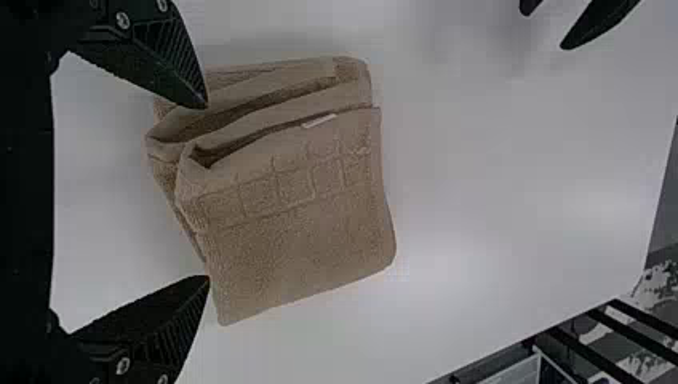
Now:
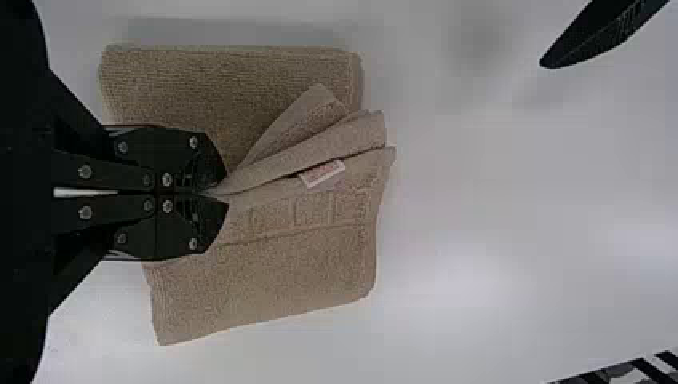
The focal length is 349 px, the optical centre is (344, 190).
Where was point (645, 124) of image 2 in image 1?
[593, 101]
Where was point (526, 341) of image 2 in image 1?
[517, 297]
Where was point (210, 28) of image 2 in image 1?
[240, 46]
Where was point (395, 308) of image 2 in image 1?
[408, 279]
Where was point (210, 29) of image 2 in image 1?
[240, 47]
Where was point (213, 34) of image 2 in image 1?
[243, 51]
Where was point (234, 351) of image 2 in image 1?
[273, 334]
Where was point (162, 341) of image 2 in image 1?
[223, 320]
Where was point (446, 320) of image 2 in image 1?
[451, 286]
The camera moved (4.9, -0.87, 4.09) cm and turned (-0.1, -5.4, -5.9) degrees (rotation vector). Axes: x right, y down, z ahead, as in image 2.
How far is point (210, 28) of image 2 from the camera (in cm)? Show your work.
Same point in image 1: (240, 46)
Lens distortion: small
With the camera's turn undone = (240, 46) rotated by (0.1, 5.4, 5.9) degrees = (290, 40)
Shift in x = 290 - 210 = 80 px
Pixels from centre = 290 - 344 = -54 px
Depth = (focal length * move right - pixels from centre * move ahead) / shift = (349 * 4.9 - (-54) * 4.09) / 80 = (1710.1 - (-220.86)) / 80 = 1930.96 / 80 = 24.1 cm
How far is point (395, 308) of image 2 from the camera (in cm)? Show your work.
Same point in image 1: (408, 279)
Lens distortion: small
With the camera's turn undone = (408, 279) rotated by (0.1, 5.4, 5.9) degrees = (433, 288)
Shift in x = 433 - 395 = 38 px
Pixels from centre = 433 - 344 = 89 px
Depth = (focal length * move right - pixels from centre * move ahead) / shift = (349 * 4.9 - 89 * 4.09) / 38 = (1710.1 - 364.01) / 38 = 1346.09 / 38 = 35.4 cm
